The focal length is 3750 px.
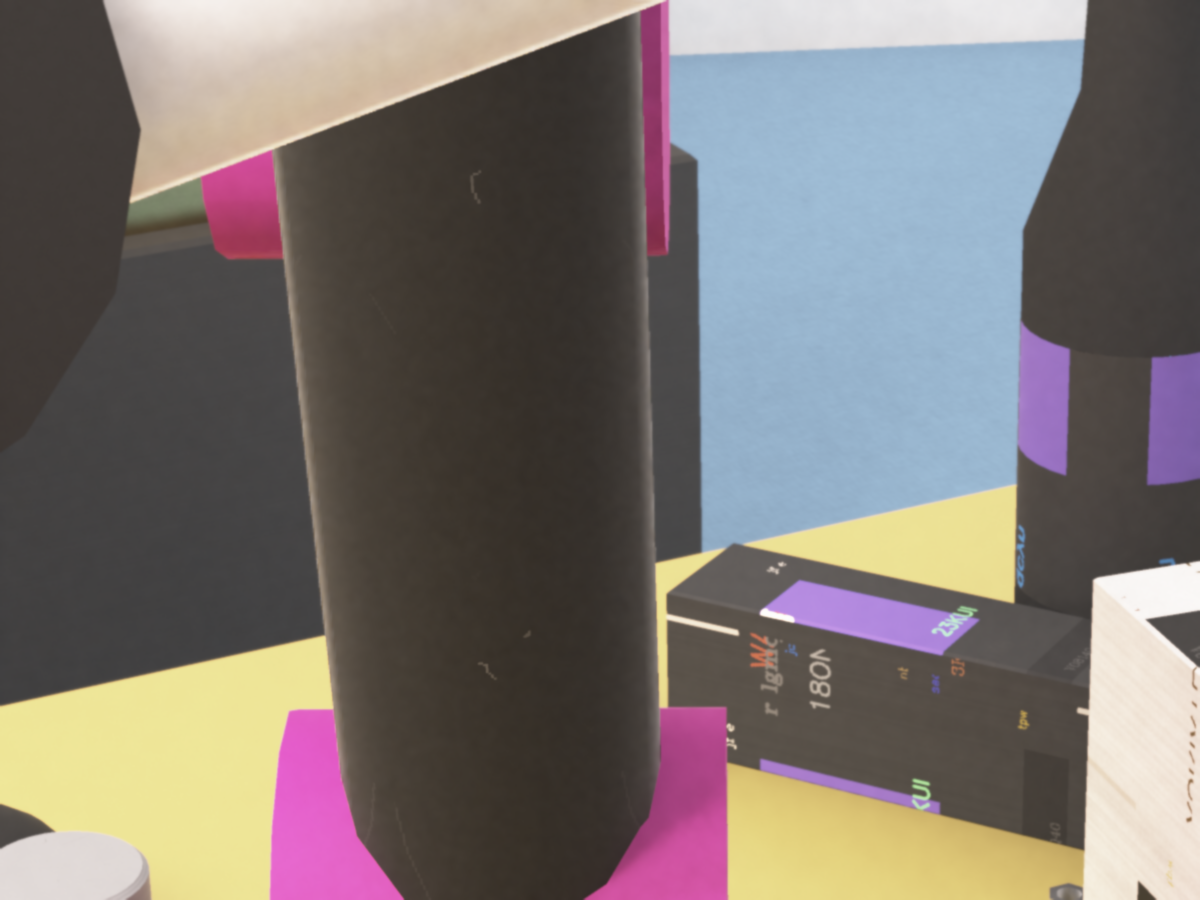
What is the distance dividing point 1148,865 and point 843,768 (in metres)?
0.136

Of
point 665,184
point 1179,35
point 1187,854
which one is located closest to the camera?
point 665,184

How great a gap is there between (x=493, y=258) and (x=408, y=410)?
0.030m

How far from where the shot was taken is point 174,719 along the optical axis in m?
1.040

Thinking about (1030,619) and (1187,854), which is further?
(1030,619)

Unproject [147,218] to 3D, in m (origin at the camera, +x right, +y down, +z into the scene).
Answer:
(-0.279, -0.143, 2.314)

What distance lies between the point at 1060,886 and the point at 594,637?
405 millimetres

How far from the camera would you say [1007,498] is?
1.171m

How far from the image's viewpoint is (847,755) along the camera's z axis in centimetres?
98.6

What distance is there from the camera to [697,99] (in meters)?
4.145

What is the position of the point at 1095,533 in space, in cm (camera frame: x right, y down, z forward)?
(13.0, 2.2, 98.4)

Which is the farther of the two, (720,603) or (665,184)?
(720,603)

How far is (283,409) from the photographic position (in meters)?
2.369

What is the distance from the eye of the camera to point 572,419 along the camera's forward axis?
522 mm

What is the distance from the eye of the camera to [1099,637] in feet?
2.880

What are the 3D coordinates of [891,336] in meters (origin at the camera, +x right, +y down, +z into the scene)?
(0.268, -0.104, 3.448)

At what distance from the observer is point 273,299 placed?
234.0 cm

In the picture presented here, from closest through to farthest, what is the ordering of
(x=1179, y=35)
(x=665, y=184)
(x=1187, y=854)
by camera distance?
(x=665, y=184) → (x=1187, y=854) → (x=1179, y=35)

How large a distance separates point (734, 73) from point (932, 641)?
3.304 m

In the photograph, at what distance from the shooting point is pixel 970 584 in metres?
1.112

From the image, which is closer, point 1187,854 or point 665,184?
point 665,184

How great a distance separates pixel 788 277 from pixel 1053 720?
2.663 m
